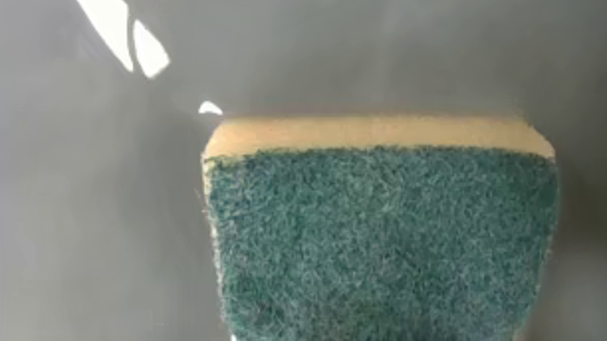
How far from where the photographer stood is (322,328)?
0.100 m

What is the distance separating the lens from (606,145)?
117 mm

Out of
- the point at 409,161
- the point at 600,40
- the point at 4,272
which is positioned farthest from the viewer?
the point at 4,272

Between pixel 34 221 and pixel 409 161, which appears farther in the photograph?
pixel 34 221

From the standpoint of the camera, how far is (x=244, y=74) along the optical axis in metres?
0.122

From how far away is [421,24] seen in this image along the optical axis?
11.7 centimetres

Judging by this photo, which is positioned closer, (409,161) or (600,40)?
(409,161)

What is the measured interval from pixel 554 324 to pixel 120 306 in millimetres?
87

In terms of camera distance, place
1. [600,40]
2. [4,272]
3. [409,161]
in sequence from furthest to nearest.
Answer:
[4,272] > [600,40] > [409,161]

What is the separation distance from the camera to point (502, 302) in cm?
9.7

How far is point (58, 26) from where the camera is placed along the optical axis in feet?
0.405

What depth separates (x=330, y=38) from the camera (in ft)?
0.390

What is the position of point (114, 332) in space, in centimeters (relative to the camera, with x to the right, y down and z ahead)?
(-3.7, 3.3, 13.4)

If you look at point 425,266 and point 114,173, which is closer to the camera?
point 425,266

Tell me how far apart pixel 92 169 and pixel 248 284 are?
0.046m

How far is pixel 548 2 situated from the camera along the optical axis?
0.372 ft

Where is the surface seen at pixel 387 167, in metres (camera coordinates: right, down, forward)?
(0.013, 0.000, 0.093)

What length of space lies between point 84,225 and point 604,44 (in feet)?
0.341

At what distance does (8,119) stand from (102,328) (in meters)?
0.043

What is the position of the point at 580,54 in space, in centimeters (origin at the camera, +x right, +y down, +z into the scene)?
(5.1, -2.2, 11.4)

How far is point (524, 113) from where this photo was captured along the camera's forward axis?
0.386 ft

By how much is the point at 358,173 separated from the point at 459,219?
17 mm
